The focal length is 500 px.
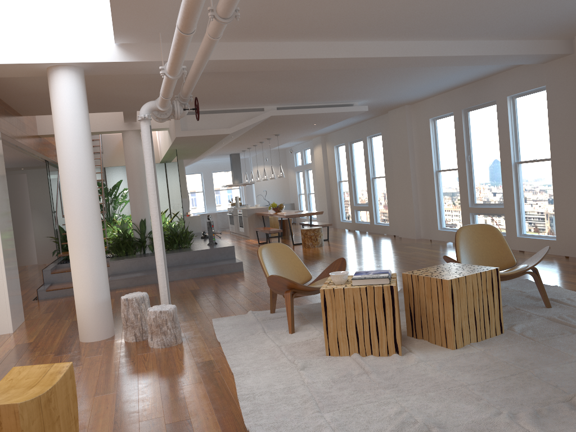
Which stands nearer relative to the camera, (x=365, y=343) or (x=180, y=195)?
(x=365, y=343)

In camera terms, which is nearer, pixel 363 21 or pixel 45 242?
pixel 363 21

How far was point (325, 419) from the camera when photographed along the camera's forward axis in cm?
273

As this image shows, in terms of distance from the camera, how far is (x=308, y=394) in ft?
10.0

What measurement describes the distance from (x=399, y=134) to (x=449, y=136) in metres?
1.40

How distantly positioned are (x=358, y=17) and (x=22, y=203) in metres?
10.7

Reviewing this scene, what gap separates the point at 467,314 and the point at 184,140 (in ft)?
20.0

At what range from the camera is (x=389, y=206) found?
37.1ft

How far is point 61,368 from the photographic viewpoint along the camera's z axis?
274 centimetres

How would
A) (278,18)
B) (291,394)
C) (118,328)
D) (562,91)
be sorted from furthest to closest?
(562,91)
(118,328)
(278,18)
(291,394)

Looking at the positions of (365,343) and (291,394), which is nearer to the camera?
(291,394)

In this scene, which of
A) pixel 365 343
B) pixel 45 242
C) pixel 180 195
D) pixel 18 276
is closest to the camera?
pixel 365 343

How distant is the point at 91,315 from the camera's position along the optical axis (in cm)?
477

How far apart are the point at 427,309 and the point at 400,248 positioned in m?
5.37

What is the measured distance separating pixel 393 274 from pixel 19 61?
377cm

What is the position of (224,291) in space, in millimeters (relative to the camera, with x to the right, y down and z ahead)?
(-845, 1002, 6657)

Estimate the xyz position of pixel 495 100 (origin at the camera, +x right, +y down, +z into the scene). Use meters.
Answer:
(3.25, -1.80, 7.79)

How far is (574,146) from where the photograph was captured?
21.2ft

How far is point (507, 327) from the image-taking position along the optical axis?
157 inches

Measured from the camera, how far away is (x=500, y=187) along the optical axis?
7954mm

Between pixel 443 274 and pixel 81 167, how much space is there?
3.39 metres

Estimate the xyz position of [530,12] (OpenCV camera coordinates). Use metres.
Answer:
(2.44, -2.04, 5.01)

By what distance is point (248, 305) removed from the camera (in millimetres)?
5665
